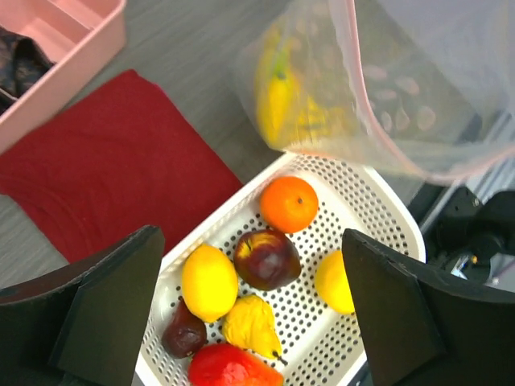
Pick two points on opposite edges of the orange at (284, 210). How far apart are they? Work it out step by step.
Real size ≈ 7.1 cm
Edge pixels: (273, 227), (304, 181)
Apparent size = √((304 - 273)² + (227 - 181)²) = 55 px
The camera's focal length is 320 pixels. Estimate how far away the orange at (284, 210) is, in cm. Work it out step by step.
Distance = focal length · real size / apparent size = 320 · 7.1 / 55 = 41.3 cm
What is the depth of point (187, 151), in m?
0.407
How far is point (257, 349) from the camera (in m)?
0.343
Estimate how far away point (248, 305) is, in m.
0.376
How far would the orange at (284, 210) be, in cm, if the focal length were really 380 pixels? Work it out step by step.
Distance = focal length · real size / apparent size = 380 · 7.1 / 55 = 49.1 cm
